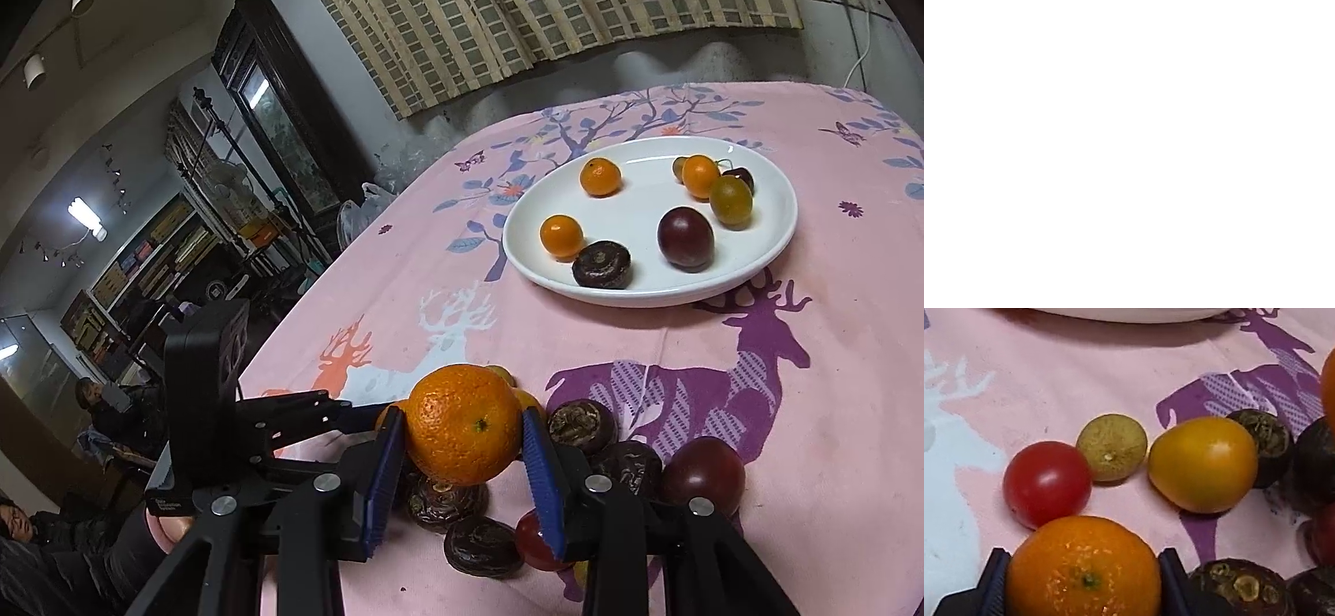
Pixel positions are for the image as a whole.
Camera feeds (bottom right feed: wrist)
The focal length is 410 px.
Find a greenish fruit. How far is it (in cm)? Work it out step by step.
Location: (1112, 448)
Endpoints: (1098, 415), (1129, 477)
Size in the image = √((1129 - 1098)² + (477 - 415)²) = 69 px
True size ≈ 2.6 cm
Distance from the camera = focal length × true size / size in the image = 410 × 2.6 / 69 = 15.4 cm
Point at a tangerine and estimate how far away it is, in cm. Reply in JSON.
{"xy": [1083, 592], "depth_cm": 9.6}
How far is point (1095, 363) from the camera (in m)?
0.199
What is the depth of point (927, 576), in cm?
12.5
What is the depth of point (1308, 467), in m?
0.154
